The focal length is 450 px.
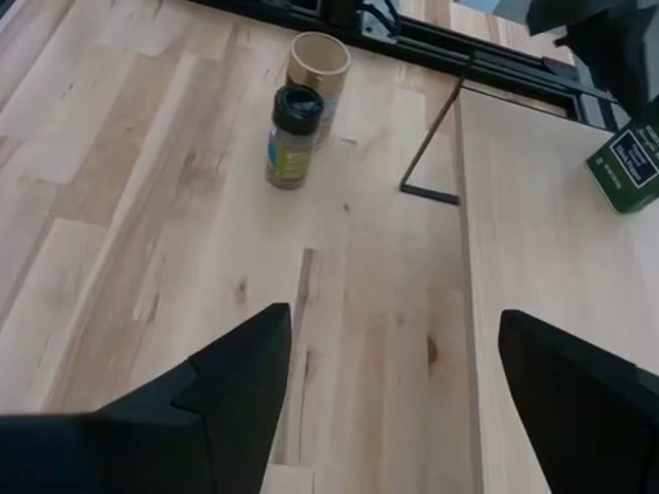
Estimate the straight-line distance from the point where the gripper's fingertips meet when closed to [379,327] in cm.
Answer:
31.9

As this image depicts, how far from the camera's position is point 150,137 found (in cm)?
46.9

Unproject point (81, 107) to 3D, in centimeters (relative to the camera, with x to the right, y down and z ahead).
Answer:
(-25.3, -14.3, 47.0)

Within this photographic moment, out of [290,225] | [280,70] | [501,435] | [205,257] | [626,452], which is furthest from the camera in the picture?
[280,70]

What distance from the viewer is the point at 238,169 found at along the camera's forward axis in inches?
18.65

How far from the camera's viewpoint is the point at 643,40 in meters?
0.263

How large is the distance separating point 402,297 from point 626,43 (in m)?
0.274

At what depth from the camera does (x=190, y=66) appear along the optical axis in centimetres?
53.0

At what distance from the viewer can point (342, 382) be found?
0.389 metres

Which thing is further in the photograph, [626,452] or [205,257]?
[205,257]

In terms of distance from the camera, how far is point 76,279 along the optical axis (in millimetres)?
386

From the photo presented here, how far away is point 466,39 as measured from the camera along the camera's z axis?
2.142 ft

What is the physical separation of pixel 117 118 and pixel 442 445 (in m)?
0.450

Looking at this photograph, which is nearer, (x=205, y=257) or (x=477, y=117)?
(x=477, y=117)

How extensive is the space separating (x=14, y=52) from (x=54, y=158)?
14.8 cm

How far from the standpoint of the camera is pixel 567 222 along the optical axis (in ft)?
1.108

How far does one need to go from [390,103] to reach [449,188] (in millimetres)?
141

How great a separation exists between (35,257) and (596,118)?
0.718 metres

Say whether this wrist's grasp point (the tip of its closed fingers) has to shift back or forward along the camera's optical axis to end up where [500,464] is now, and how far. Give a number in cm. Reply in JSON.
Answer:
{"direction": "forward", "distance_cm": 12.9}

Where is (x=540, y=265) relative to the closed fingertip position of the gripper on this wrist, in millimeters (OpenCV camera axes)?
(135, -6, 203)

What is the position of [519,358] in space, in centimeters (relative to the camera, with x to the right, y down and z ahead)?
(4.1, 2.4, 9.3)

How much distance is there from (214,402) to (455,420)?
1.241ft

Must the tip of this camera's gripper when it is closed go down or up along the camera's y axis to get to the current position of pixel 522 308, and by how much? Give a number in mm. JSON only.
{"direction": "down", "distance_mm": 22}

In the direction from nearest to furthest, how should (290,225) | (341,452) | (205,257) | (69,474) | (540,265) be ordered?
(69,474) → (540,265) → (341,452) → (205,257) → (290,225)

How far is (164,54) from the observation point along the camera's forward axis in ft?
1.741

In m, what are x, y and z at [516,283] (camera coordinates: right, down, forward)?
(0.129, 0.025, 0.299)

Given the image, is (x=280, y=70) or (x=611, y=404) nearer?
(x=611, y=404)
